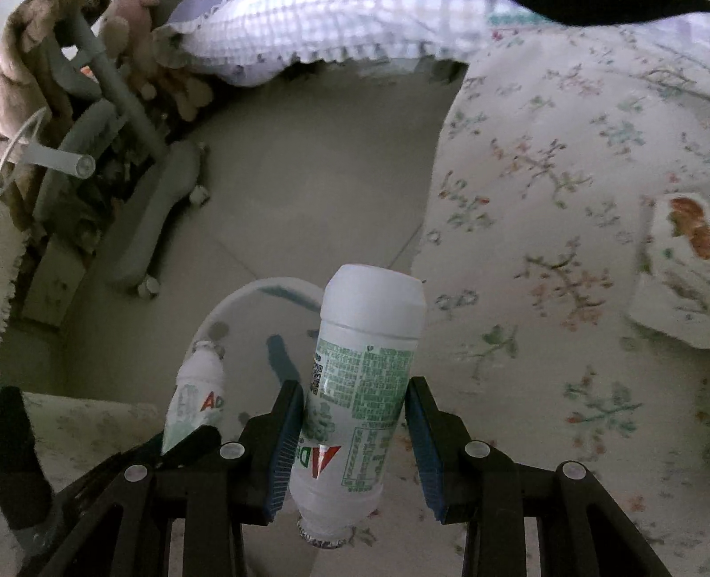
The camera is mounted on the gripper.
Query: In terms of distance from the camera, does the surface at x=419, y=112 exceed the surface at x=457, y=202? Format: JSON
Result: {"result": true}
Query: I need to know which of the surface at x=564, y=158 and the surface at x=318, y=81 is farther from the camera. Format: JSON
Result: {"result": "surface at x=318, y=81"}
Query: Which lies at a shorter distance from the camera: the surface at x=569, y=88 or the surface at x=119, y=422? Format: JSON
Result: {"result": "surface at x=569, y=88"}
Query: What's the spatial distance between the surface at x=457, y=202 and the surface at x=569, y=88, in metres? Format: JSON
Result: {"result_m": 0.162}
